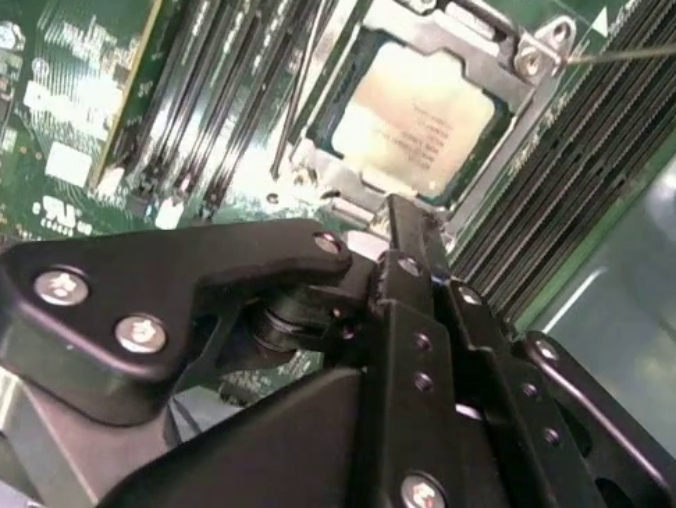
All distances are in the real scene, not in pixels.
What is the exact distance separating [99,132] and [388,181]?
0.099m

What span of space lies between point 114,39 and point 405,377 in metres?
0.149

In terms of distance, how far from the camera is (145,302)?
7.6 cm

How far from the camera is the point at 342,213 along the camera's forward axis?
0.652 feet

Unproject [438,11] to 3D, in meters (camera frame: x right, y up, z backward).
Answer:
(0.031, 0.073, -0.165)

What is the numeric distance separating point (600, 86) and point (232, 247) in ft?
0.479

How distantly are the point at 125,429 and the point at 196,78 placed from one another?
13.3 centimetres

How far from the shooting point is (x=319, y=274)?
11.0 centimetres

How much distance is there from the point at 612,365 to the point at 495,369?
112mm

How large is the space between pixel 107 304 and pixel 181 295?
11 millimetres

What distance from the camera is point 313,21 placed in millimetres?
170

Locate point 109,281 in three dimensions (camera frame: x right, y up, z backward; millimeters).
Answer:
(-31, -4, -77)

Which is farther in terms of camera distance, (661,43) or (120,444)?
(661,43)

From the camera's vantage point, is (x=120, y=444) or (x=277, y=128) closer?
(x=120, y=444)

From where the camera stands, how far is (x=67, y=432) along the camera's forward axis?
2.64 inches

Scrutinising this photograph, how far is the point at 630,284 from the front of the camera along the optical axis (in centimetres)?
19.1

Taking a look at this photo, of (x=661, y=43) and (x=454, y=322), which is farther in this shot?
(x=661, y=43)

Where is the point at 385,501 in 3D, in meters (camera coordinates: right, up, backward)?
(0.005, -0.027, -0.060)

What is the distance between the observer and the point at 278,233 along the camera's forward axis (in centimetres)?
11.1

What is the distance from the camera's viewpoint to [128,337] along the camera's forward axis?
0.069 m

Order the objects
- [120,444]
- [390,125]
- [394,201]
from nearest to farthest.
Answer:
[120,444] < [394,201] < [390,125]

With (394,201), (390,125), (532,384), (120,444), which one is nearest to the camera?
(120,444)

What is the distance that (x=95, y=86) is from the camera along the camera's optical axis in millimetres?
181
